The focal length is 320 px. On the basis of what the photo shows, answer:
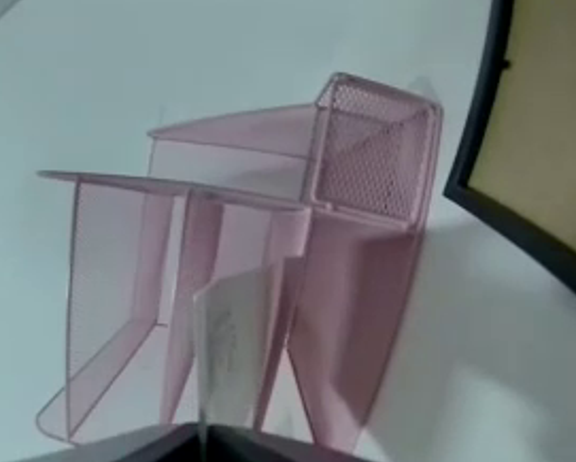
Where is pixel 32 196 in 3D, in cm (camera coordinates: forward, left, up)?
(50.9, 49.4, 8.2)

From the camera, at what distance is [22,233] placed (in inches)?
19.80

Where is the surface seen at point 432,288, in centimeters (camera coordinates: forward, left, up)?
(19.5, -9.0, -3.4)

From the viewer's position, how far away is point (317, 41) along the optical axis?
0.59 meters

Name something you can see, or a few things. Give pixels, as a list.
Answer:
- organizer (260,239)
- notebook (234,333)

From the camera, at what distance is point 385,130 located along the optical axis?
0.21m

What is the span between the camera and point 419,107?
210 millimetres

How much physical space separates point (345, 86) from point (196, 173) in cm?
34.3

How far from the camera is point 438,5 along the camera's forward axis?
21.8cm

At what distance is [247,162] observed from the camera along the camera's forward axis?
0.51 meters

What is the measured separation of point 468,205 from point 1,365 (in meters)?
0.83

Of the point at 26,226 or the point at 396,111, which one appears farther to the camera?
the point at 26,226

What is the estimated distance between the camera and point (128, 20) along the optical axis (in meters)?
0.55

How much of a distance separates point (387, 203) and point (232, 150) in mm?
343

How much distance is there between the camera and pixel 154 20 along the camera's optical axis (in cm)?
55.3

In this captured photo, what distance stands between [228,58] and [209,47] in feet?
0.14

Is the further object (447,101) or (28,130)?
(28,130)
